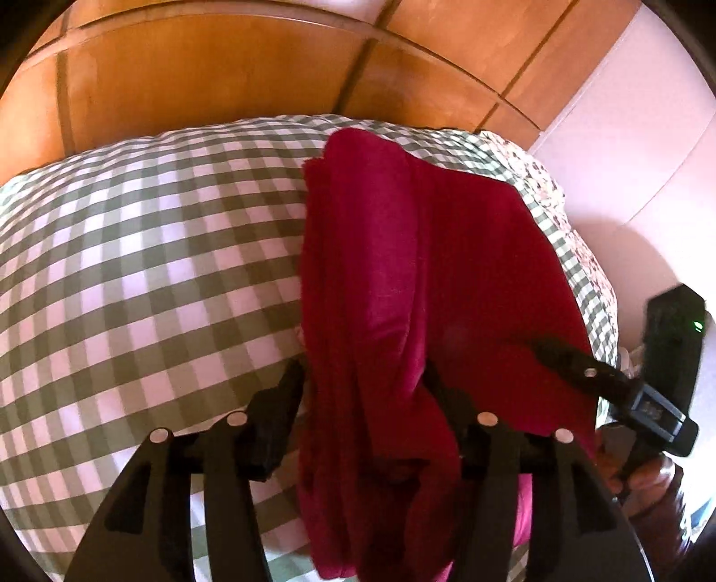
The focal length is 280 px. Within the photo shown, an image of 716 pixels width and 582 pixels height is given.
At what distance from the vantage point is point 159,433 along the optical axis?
63 mm

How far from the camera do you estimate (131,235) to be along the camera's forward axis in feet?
0.41

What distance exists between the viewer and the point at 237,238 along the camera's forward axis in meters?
0.16

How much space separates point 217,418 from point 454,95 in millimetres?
618

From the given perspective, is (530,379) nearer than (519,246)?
Yes

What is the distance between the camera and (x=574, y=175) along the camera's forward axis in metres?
0.67

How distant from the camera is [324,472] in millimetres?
97

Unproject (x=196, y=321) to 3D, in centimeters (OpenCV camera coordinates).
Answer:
(-8.3, 1.1, 12.5)

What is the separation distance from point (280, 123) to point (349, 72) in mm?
157

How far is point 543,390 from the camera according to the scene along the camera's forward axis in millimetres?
123

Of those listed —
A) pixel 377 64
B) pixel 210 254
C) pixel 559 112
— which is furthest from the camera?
pixel 559 112

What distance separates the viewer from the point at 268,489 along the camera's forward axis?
9.7 centimetres

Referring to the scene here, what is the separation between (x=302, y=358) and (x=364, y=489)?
7.3 cm

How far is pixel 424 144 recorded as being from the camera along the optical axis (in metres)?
0.36

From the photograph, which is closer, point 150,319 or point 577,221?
point 150,319

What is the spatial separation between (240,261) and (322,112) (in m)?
0.33

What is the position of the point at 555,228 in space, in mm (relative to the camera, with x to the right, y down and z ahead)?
(377, -136, 414)

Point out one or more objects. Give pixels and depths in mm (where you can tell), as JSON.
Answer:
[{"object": "floral sheet", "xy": [551, 197], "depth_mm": 542}, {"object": "red garment", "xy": [403, 278]}, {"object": "checked bedcover", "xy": [148, 269], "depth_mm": 124}]
